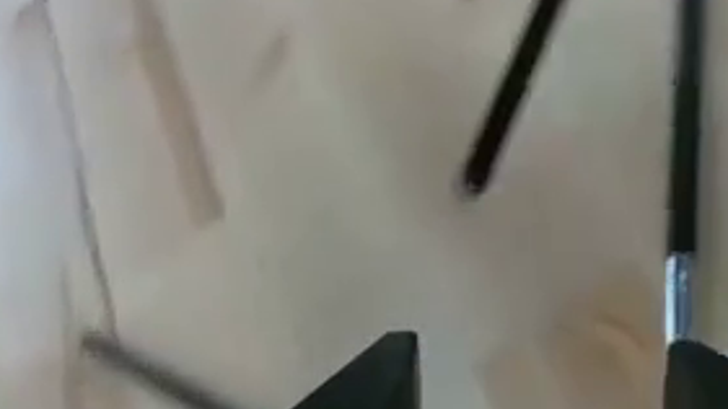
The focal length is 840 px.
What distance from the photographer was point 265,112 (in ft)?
0.83

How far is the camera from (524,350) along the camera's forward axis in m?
0.18

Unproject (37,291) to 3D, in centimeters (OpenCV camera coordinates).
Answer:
(-9.8, 2.7, 27.1)

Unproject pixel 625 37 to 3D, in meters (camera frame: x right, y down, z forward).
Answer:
(0.064, -0.041, 0.201)

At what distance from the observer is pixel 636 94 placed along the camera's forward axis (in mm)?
193

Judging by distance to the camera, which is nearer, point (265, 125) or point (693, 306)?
point (693, 306)

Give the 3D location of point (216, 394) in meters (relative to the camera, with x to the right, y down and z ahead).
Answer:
(-0.037, 0.048, 0.218)

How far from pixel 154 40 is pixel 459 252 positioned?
0.15 m

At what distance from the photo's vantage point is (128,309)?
0.25 meters

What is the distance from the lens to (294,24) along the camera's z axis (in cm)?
26.5

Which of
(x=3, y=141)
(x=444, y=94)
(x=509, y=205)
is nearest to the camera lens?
(x=509, y=205)

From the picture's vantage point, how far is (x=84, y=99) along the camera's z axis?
30.2cm

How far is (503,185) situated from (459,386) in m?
0.05

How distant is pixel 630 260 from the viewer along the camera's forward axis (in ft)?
0.58

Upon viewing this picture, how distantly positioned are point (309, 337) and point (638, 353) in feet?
0.27

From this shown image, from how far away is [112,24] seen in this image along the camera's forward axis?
31.4cm

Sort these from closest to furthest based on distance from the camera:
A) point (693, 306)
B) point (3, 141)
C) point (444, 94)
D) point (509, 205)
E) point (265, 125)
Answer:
1. point (693, 306)
2. point (509, 205)
3. point (444, 94)
4. point (265, 125)
5. point (3, 141)

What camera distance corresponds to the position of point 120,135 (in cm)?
28.4

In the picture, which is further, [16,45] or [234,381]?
[16,45]

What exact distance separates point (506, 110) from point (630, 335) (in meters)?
0.07

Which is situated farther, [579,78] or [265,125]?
[265,125]

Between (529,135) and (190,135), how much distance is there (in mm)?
113
